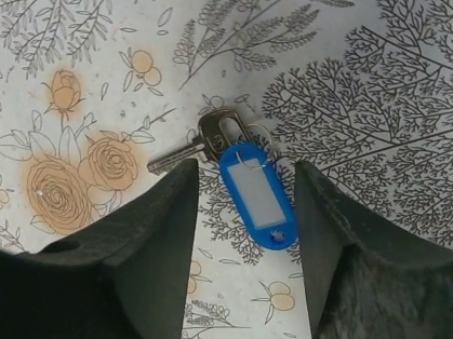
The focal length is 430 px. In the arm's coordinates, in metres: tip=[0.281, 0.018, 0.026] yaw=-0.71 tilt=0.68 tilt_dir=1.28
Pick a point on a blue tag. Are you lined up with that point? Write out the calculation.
Blue tag: pixel (252, 182)
Spot straight below the gripper: (262, 153)
Gap right in the picture ≈ -0.004 m
Gap up in the picture ≈ -0.014 m
Picture right, in the arm's axes = (cos(yaw), sin(yaw)) = (cos(-0.71), sin(-0.71)) = (0.758, -0.652)
Picture up, in the arm's axes = (-sin(yaw), cos(yaw)) = (0.652, 0.758)
Move = gap right × picture right + gap up × picture up = -0.004 × (0.758, -0.652) + (-0.014) × (0.652, 0.758) = (-0.012, -0.008) m
New position = tip + move = (0.281, 0.018) + (-0.012, -0.008) = (0.269, 0.010) m
Distance to move = √((-0.012)² + (-0.008)²) = 0.014 m
Lined up (within 0.02 m)? 0.014 < 0.02, so yes
